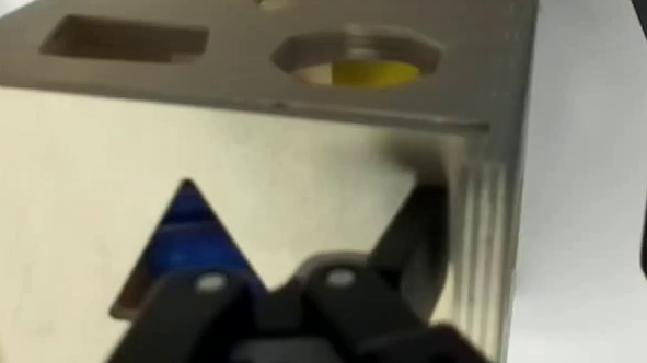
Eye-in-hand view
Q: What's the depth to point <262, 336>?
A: I'd say 4.4 in.
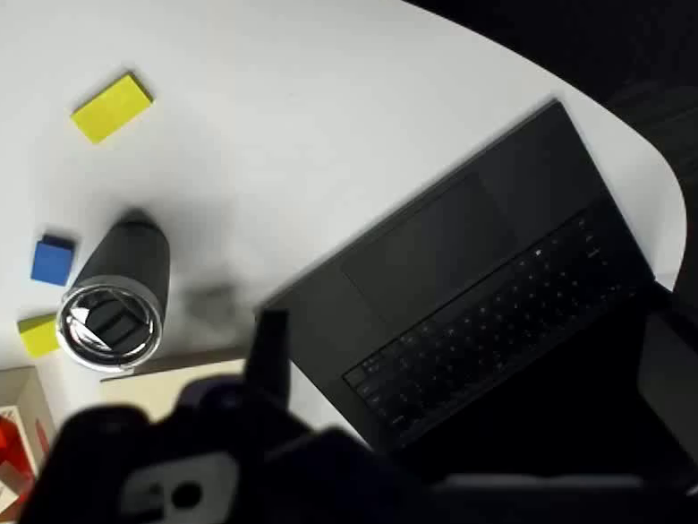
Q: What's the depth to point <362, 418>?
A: I'd say 27.3 in.
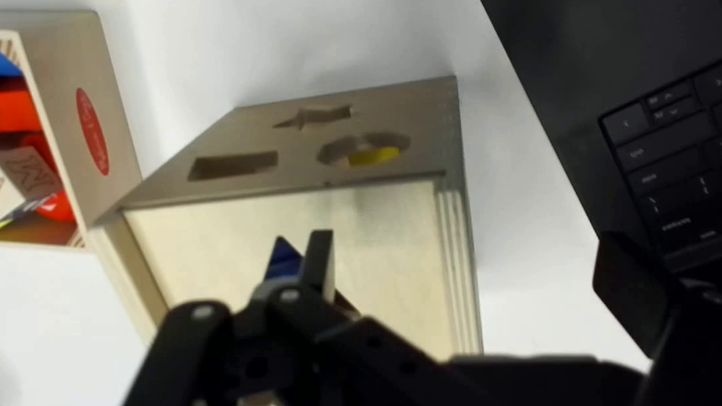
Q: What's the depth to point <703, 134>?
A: I'd say 10.1 in.
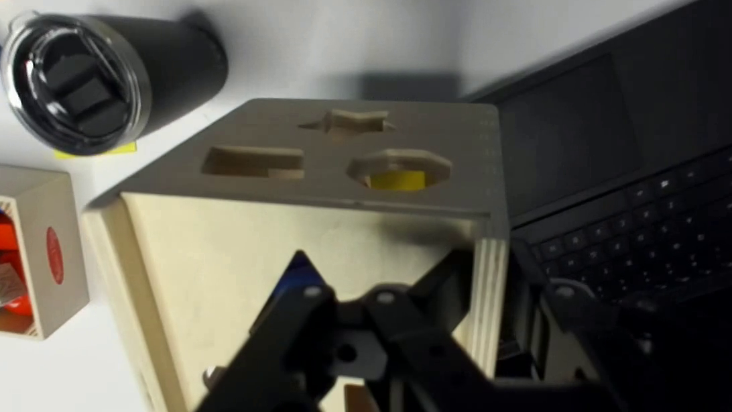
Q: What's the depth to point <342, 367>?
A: I'd say 4.0 in.
